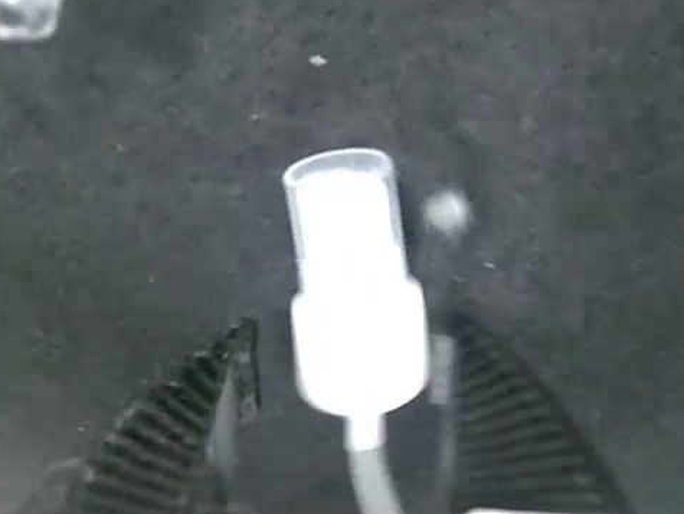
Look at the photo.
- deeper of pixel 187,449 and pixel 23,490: Pixel 23,490
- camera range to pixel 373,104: 11 centimeters
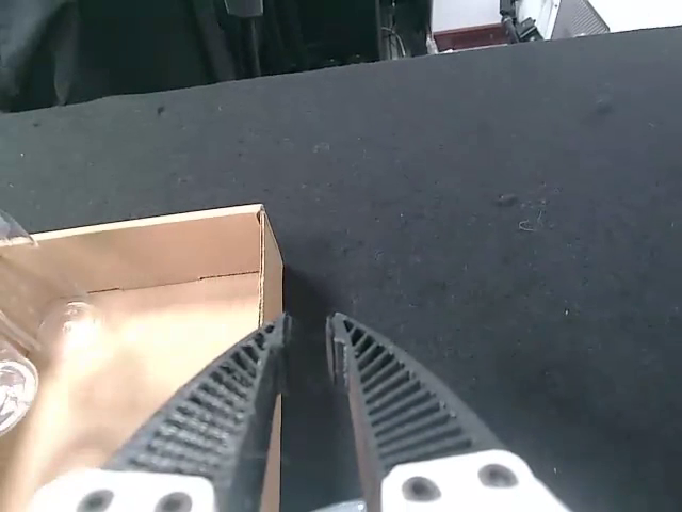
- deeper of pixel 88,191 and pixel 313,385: Pixel 88,191
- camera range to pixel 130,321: 27 centimeters
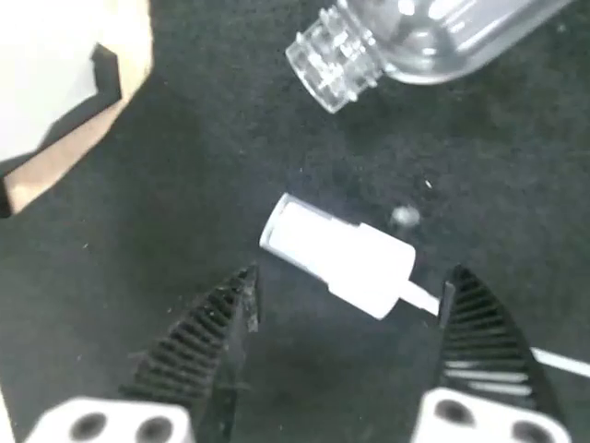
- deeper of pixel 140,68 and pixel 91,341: Pixel 91,341
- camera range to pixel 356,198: 13 centimeters
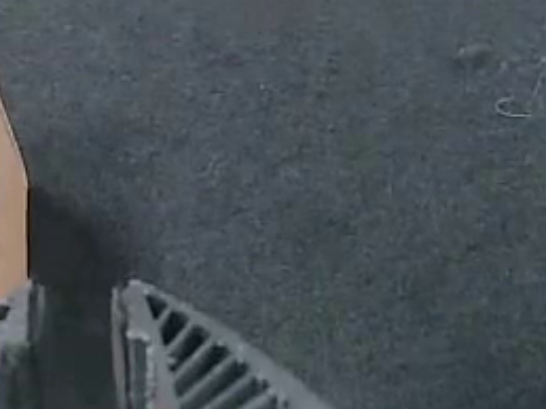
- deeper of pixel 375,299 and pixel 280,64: Pixel 280,64
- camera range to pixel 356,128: 28 centimeters
